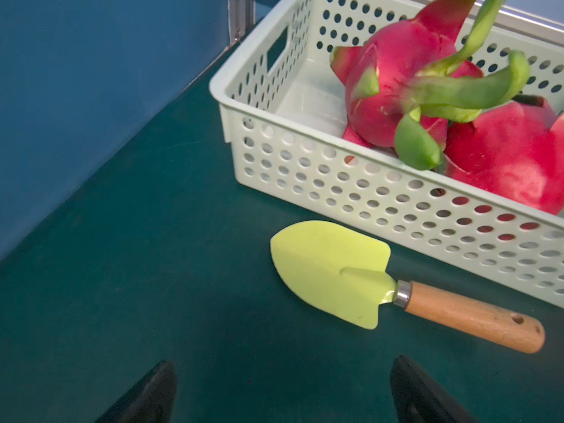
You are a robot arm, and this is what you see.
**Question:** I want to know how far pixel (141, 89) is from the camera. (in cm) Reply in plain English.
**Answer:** Pixel (141, 89) lies at roughly 28.1 centimeters from the camera.

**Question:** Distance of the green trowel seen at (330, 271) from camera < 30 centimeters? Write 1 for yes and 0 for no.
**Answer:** 1

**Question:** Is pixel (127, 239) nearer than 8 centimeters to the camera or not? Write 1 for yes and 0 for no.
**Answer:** 0

